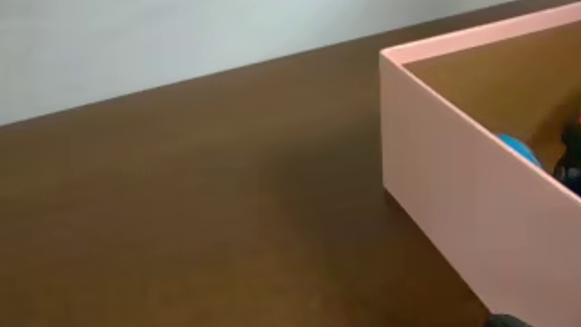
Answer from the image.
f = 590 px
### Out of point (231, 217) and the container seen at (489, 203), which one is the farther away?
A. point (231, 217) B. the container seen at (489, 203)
A

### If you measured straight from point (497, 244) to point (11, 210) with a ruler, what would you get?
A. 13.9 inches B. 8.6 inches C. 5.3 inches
A

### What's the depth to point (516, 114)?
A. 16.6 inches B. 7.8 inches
A

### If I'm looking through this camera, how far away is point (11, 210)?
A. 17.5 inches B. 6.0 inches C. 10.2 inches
A

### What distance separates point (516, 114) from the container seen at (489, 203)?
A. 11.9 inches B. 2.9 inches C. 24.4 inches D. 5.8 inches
D

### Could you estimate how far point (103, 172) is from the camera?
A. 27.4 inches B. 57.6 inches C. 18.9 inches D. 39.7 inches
C

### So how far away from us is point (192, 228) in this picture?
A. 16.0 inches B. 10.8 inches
A

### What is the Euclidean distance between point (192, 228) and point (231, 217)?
1.1 inches

